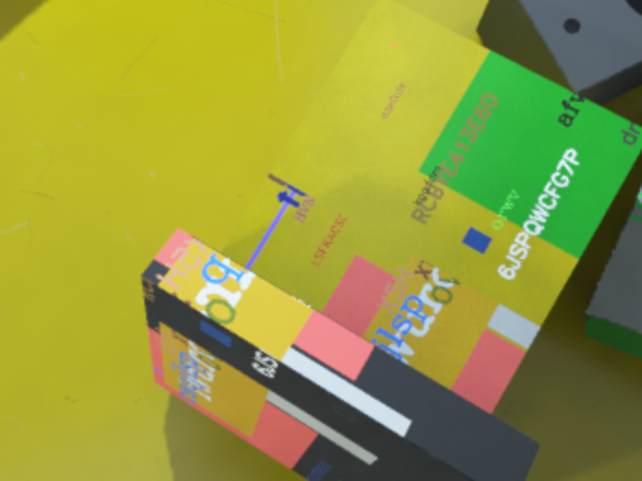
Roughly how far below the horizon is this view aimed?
around 80°
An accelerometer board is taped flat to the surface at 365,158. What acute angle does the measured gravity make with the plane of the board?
around 90°
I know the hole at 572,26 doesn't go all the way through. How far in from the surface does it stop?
around 3mm
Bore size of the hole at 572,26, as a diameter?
around 6mm
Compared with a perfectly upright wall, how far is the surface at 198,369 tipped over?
around 21°
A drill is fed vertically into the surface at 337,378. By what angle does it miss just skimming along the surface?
around 69°
